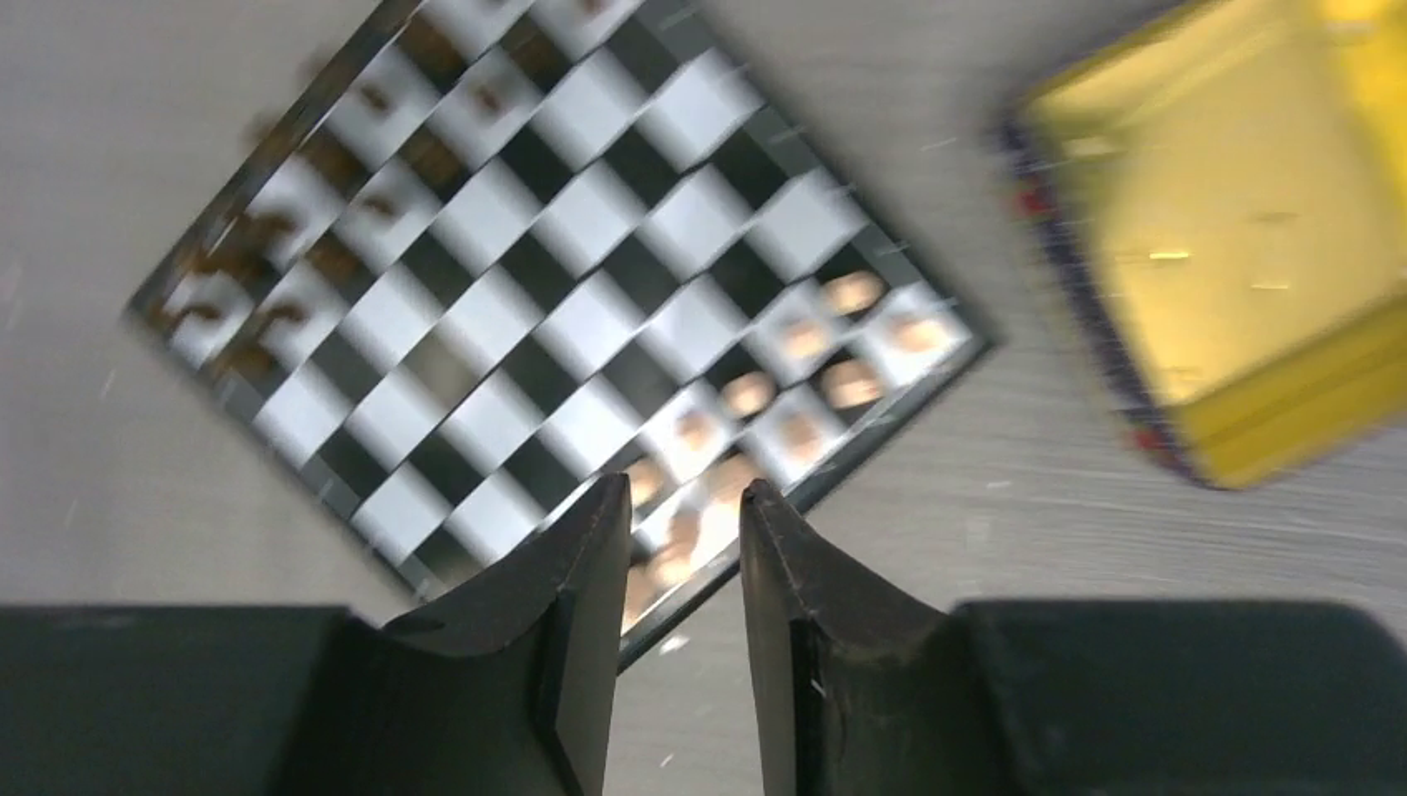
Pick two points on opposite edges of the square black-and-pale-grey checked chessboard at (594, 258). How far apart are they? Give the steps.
Real size ≈ 26.8 cm
Opposite edges: (326, 504), (767, 101)
Size in pixels = √((767 − 326)² + (504 − 101)²) = 597 px
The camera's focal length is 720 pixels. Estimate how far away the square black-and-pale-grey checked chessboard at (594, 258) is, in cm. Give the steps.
Distance = focal length × real size / size in pixels = 720 × 26.8 / 597 = 32.3 cm
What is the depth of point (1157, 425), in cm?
28.6
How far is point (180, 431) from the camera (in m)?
0.35
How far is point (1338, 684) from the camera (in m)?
0.03
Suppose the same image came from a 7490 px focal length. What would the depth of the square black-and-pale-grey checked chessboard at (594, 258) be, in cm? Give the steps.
Distance = focal length × real size / size in pixels = 7490 × 26.8 / 597 = 336.2 cm
